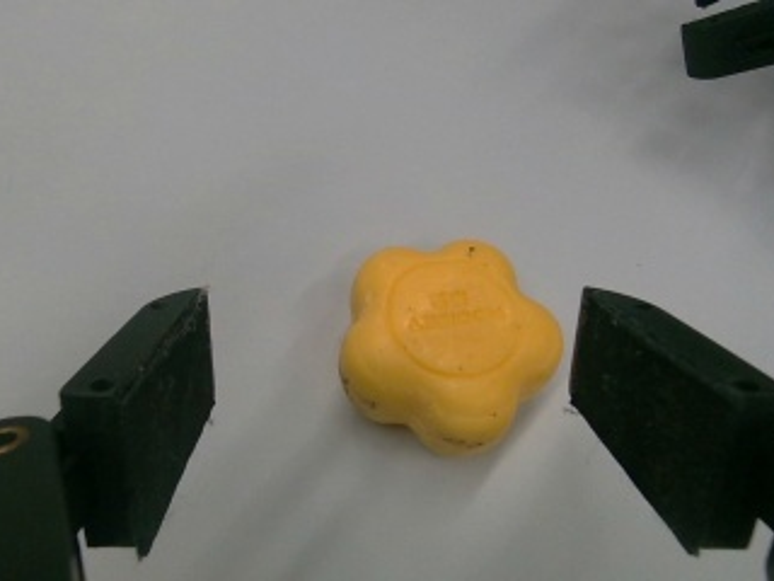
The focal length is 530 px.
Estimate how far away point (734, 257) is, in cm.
20.2
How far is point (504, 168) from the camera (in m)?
0.225
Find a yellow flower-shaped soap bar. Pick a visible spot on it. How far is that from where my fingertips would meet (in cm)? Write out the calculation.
Where the fingertips would meet: pixel (381, 325), depth ≈ 11.4 cm
Yellow flower-shaped soap bar: pixel (451, 344), depth ≈ 14.1 cm
Forward = object depth - fingertip depth = 14.1 - 11.4 = 2.7 cm
Right of the fingertips ≈ 2.1 cm
Down from the fingertips ≈ 0.7 cm
Straight-line distance = √(forward² + right² + down²) = √(2.7² + 2.1² + 0.7²) = 3.5 cm
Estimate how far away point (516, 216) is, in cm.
21.1
